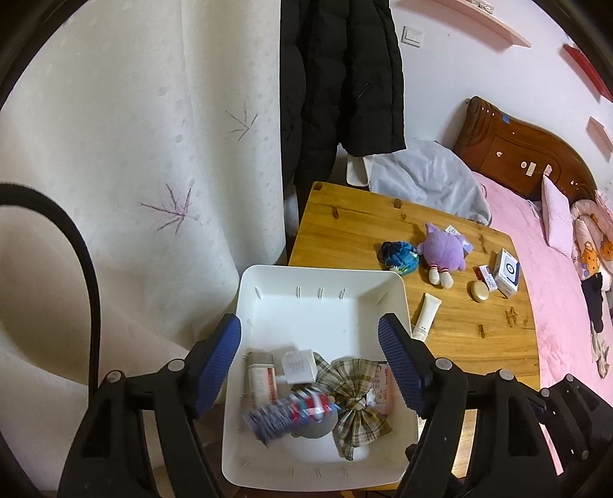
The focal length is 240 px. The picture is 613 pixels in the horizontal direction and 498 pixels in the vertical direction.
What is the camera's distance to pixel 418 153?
0.765m

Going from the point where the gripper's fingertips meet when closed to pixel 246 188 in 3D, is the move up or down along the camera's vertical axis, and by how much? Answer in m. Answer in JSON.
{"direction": "up", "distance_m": 0.112}

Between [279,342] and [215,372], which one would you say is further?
[279,342]

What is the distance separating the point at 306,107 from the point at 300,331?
0.454m

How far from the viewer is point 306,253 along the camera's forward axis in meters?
0.479

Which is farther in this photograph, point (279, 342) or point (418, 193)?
point (418, 193)

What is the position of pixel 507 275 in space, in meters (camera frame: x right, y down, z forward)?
(0.448, 0.045, 0.389)

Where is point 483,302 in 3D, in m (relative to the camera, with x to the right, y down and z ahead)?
(0.355, 0.097, 0.377)

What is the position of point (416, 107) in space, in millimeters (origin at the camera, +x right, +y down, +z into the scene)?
(485, -676, 833)

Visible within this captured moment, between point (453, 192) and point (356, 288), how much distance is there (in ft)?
2.078

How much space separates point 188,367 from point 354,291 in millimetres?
304

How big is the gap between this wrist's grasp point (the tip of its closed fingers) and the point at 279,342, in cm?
21.6

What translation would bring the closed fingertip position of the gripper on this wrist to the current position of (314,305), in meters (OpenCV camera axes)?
(0.007, 0.043, 0.228)

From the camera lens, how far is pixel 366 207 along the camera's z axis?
1.817 feet

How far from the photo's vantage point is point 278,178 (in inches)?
11.42

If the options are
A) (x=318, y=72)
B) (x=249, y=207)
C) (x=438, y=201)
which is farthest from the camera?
(x=438, y=201)

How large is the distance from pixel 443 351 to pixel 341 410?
0.204m

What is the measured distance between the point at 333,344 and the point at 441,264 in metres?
0.266

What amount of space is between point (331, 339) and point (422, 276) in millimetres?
230

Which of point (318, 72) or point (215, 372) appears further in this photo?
point (318, 72)

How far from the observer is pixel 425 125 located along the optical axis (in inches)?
35.03

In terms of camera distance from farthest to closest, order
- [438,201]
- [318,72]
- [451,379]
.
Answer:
[438,201]
[318,72]
[451,379]

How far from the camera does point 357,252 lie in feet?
1.558

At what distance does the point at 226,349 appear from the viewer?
0.092 m

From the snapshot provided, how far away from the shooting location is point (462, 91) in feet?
2.282

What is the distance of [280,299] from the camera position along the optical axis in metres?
0.360

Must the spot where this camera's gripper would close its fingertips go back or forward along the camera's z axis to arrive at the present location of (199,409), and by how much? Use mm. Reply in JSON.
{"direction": "back", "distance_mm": 72}
